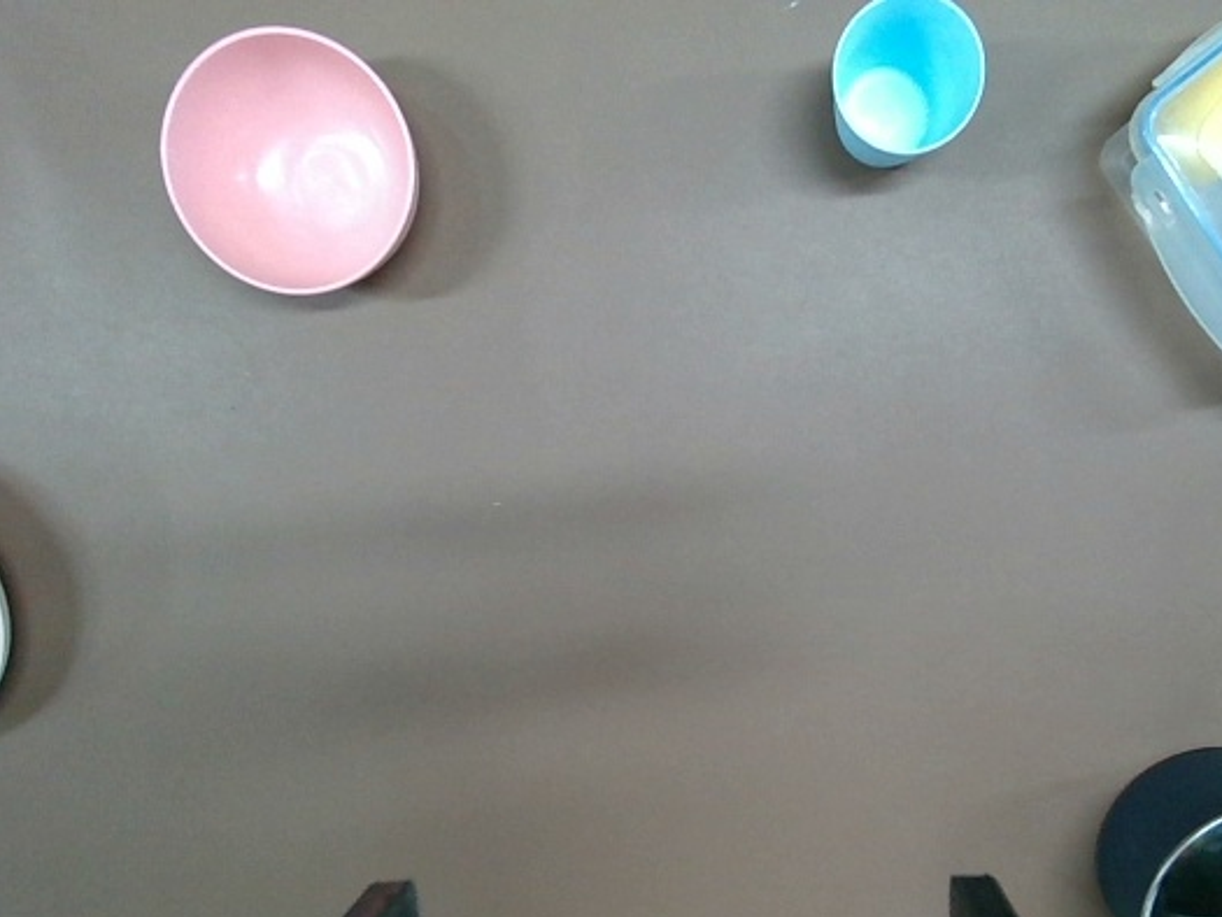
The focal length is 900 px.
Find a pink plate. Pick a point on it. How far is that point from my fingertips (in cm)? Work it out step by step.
Where the fingertips would meet: at (689, 890), depth ≈ 16.4 cm
Pink plate: at (289, 161), depth ≈ 52.2 cm
Ahead = object depth - fingertip depth = 52.2 - 16.4 = 35.8 cm
Right of the fingertips ≈ -25.7 cm
Down from the fingertips ≈ -29.4 cm
Straight-line distance = sqrt(ahead^2 + right^2 + down^2) = sqrt(35.8^2 + (-25.7)^2 + (-29.4)^2) = 53.0 cm
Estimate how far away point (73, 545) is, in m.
0.580
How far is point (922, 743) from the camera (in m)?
0.611
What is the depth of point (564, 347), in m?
0.557
